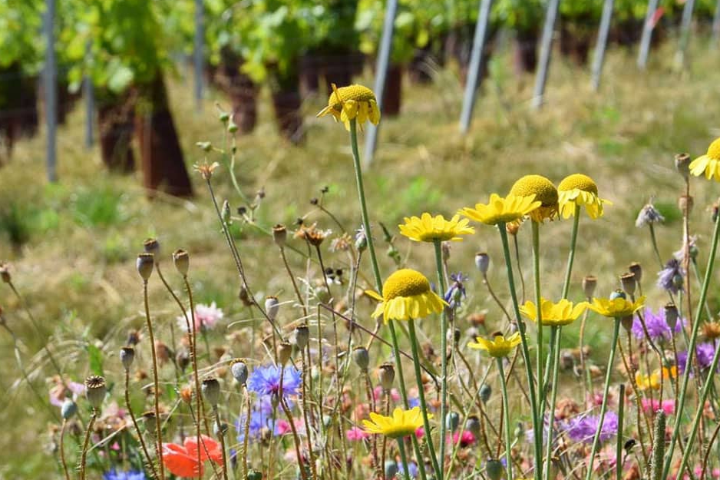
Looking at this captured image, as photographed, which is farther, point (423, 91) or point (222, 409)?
point (423, 91)

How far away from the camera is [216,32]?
9.98 metres

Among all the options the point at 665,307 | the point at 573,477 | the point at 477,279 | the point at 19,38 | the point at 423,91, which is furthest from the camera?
the point at 423,91

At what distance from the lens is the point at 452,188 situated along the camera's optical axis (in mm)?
6394

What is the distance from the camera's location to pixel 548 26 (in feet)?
30.0

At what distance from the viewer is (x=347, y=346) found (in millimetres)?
1632

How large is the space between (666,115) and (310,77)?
3.22m

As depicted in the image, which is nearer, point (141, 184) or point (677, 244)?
point (677, 244)

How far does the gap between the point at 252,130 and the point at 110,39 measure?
7.53 feet

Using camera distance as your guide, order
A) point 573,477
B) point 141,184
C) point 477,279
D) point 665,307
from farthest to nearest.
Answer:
point 141,184
point 477,279
point 573,477
point 665,307

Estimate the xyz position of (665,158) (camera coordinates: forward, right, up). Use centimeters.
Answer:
(635, 179, 48)

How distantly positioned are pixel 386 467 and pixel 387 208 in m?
4.35

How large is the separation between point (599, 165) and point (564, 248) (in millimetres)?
1942

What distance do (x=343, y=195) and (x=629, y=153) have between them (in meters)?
1.92

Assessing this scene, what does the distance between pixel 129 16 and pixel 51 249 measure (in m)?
2.19

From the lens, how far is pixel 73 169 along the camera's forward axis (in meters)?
8.17

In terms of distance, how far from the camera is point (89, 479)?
94.7 inches

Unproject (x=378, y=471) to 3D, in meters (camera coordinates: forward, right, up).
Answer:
(1.56, 0.03, -0.33)

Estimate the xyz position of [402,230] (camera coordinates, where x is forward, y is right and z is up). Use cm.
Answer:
(102, 4, 1)

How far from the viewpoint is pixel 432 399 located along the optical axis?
183 centimetres

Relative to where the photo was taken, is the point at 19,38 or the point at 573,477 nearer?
the point at 573,477

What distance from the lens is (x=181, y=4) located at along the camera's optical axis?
39.2ft

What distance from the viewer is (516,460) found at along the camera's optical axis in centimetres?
164
